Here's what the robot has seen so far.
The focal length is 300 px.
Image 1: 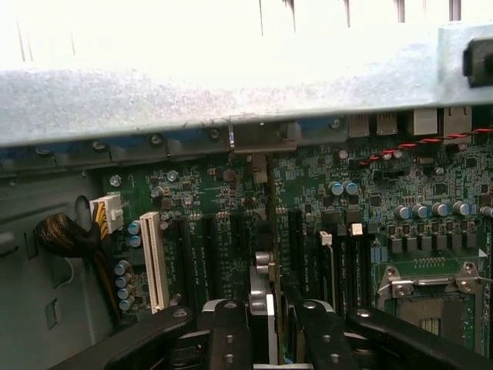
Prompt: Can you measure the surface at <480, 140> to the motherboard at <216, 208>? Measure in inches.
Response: Approximately 7.5 inches.

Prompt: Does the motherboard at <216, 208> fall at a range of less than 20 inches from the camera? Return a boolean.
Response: True

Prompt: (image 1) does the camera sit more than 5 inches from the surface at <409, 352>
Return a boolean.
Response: False

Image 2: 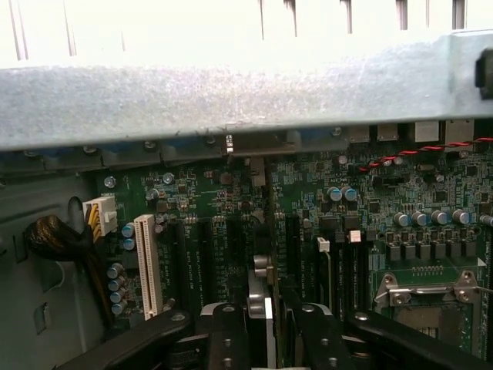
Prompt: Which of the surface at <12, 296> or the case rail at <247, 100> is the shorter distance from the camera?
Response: The closer one is the case rail at <247, 100>.

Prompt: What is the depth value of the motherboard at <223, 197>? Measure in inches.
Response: Roughly 8.4 inches from the viewpoint.

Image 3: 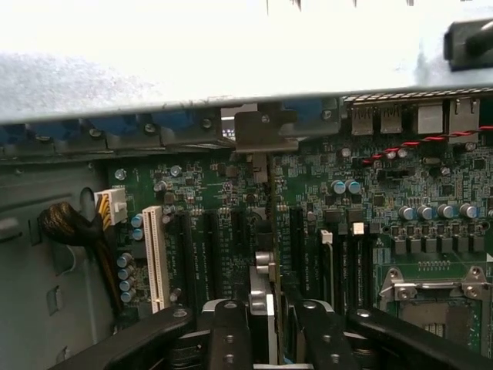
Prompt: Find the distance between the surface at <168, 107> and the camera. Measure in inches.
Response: About 2.6 inches from the camera.

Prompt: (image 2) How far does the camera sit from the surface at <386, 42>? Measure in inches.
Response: Maybe 2.2 inches.

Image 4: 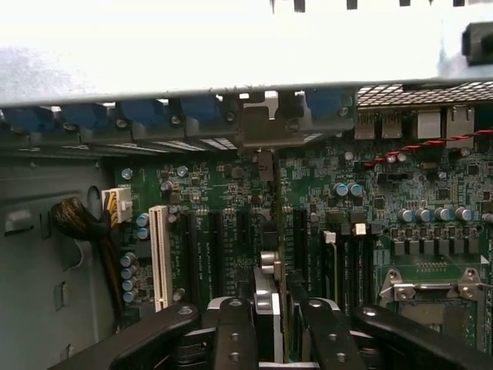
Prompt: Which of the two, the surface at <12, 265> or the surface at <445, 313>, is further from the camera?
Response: It's the surface at <445, 313>.

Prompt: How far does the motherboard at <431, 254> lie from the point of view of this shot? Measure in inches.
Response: Estimated at 8.6 inches.

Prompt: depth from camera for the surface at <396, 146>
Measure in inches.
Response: 8.4 inches, roughly.

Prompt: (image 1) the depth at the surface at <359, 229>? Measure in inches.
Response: The surface at <359, 229> sits about 7.8 inches away.

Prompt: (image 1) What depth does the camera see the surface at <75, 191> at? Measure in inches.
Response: I'd say 7.8 inches.

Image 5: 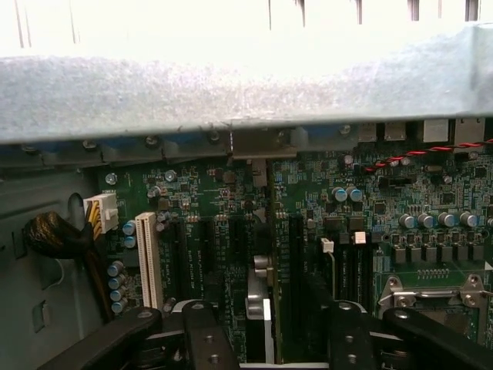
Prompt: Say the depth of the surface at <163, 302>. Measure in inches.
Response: Depth: 8.6 inches.

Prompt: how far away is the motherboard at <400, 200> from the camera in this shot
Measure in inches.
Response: Approximately 8.1 inches.

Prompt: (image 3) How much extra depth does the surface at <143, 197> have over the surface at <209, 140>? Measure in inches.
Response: by 4.5 inches

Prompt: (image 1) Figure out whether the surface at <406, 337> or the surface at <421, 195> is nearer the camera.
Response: Closer: the surface at <406, 337>

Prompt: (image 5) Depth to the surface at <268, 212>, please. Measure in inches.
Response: I'd estimate 8.1 inches.

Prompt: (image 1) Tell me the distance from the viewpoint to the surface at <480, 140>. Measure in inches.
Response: Roughly 8.1 inches from the viewpoint.

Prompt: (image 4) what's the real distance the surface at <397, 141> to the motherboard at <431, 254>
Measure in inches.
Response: 3.4 inches or so.

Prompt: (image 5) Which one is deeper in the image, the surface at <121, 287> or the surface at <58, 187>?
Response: The surface at <121, 287>.

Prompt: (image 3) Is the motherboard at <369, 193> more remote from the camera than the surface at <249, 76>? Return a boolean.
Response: True

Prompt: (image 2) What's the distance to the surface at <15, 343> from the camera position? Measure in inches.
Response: The depth is 5.7 inches.

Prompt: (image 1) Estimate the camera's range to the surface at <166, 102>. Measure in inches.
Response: The camera is 2.5 inches from the surface at <166, 102>.

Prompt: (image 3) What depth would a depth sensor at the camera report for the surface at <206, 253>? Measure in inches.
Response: It's about 8.8 inches away.

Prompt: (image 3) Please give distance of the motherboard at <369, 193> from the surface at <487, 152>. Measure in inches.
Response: Estimated: 3.2 inches.

